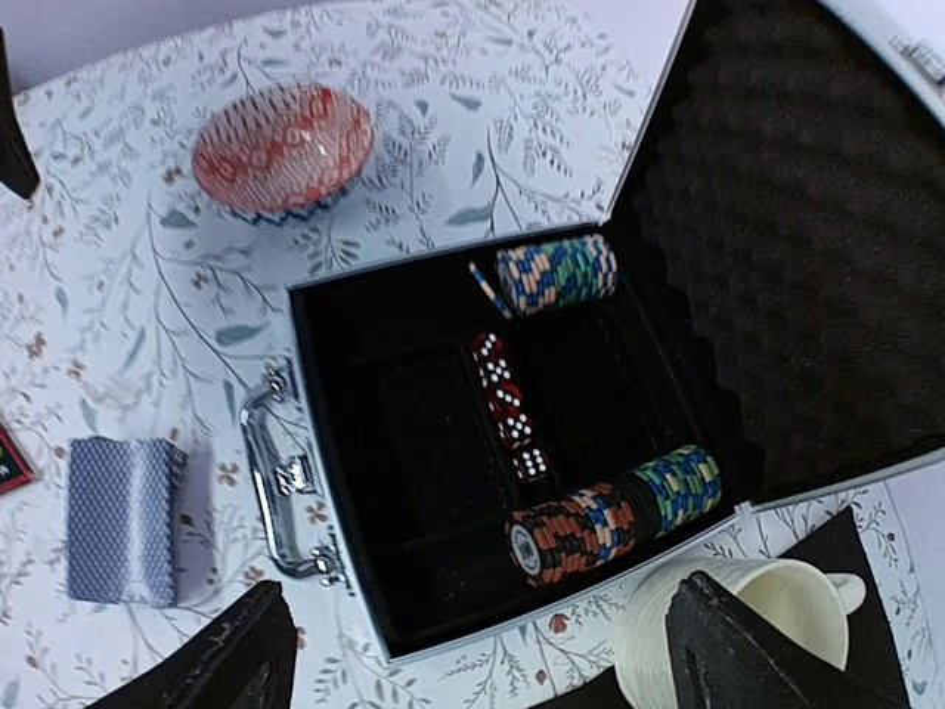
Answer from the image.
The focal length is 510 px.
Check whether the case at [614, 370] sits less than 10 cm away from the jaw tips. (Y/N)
N.
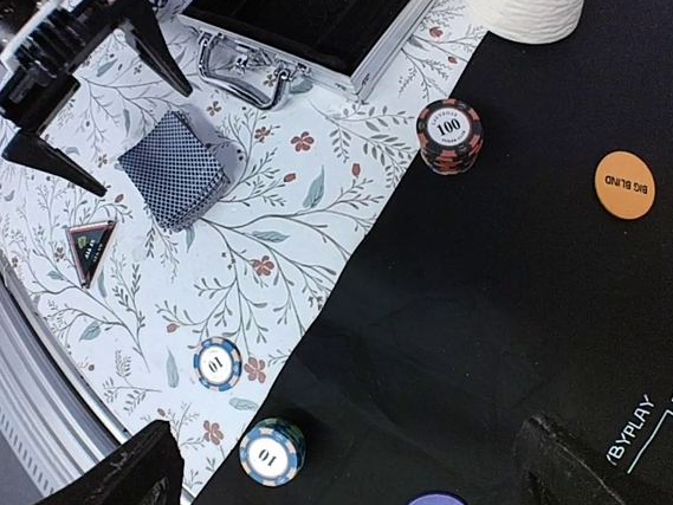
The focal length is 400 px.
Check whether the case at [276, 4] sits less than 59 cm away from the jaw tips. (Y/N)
Y.
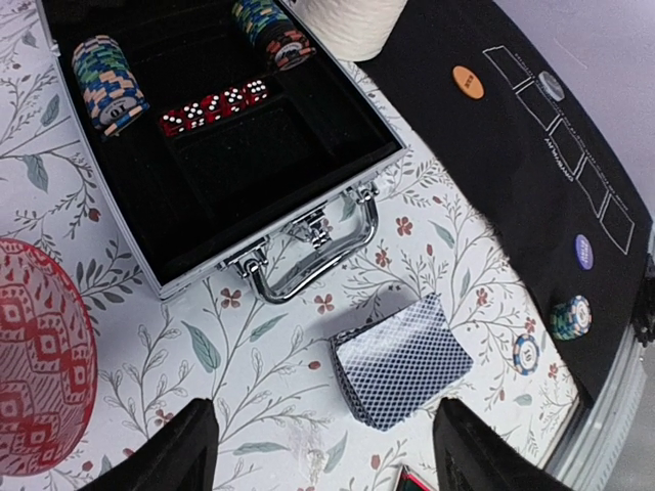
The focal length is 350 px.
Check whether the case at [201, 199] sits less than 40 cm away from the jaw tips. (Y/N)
Y.
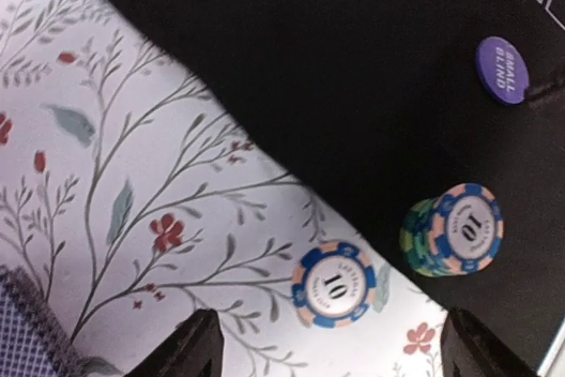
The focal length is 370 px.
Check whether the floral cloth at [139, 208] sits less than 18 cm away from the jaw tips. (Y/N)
Y.
